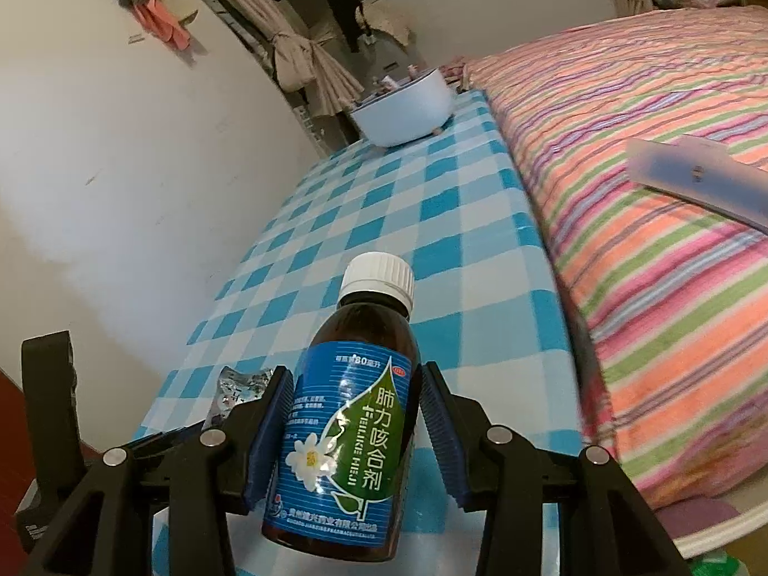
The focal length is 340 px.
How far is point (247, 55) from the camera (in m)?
1.277
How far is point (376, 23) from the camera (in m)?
1.467
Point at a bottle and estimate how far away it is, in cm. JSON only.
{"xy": [335, 498], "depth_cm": 7.8}
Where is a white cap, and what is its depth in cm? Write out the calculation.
Location: (376, 272)
Endpoints: (345, 272), (413, 288)
Apparent span = sqrt((413 - 345)^2 + (288 - 272)^2) = 70 px
Physical span: about 2.9 cm
Distance from the camera = focal length * physical span / apparent span = 340 * 2.9 / 70 = 14.1 cm
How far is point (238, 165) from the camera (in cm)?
108.5
